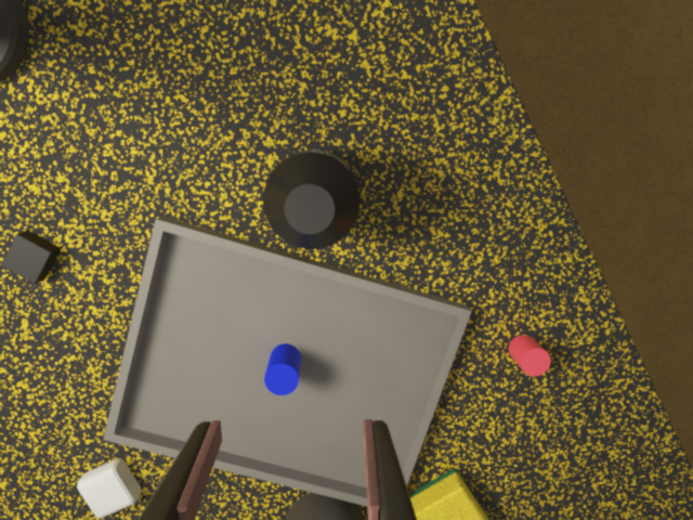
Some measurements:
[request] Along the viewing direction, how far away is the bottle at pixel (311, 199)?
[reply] It's 32.8 centimetres away.
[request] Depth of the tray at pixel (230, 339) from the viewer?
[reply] It's roughly 48.3 centimetres from the lens.
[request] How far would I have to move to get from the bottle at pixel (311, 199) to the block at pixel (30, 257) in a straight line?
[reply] Around 26.5 centimetres.
